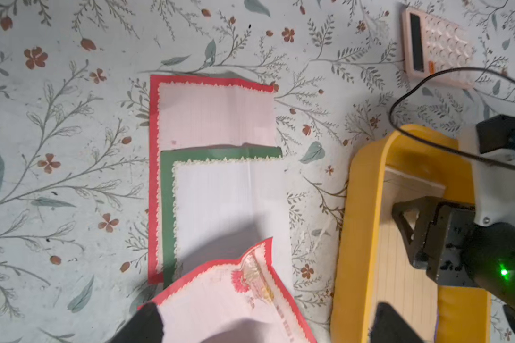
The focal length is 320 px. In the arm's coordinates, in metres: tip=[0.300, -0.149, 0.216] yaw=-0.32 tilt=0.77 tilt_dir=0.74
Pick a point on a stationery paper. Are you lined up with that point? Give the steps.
Stationery paper: at (223, 187)
Going straight down, the gripper lands at: (165, 244)
Gap right in the image ≈ 0.047 m
Gap up in the image ≈ 0.045 m
Image right, in the arm's axes = (cos(yaw), sin(yaw)) = (cos(-0.32), sin(-0.32)) = (0.949, -0.315)
Image up, in the arm's axes = (-sin(yaw), cos(yaw)) = (0.315, 0.949)
Move = gap right × image right + gap up × image up = 0.047 × (0.949, -0.315) + 0.045 × (0.315, 0.949) = (0.059, 0.028) m
New position = tip + move = (0.300, -0.149) + (0.059, 0.028) = (0.359, -0.121) m
Length of the move = √(0.059² + 0.028²) = 0.065 m
Lined up (within 0.02 m)? 0.065 ≥ 0.02, so no
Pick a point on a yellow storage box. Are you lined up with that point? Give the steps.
Yellow storage box: at (461, 336)
Going straight down, the gripper lands at: (165, 244)
Gap right in the image ≈ 0.301 m
Gap up in the image ≈ -0.097 m
Image right, in the arm's axes = (cos(yaw), sin(yaw)) = (cos(-0.32), sin(-0.32)) = (0.949, -0.315)
Image up, in the arm's axes = (-sin(yaw), cos(yaw)) = (0.315, 0.949)
Move = gap right × image right + gap up × image up = 0.301 × (0.949, -0.315) + (-0.097) × (0.315, 0.949) = (0.255, -0.187) m
New position = tip + move = (0.300, -0.149) + (0.255, -0.187) = (0.555, -0.336) m
Length of the move = √(0.255² + (-0.187)²) = 0.316 m
Lined up (within 0.02 m)? 0.316 ≥ 0.02, so no
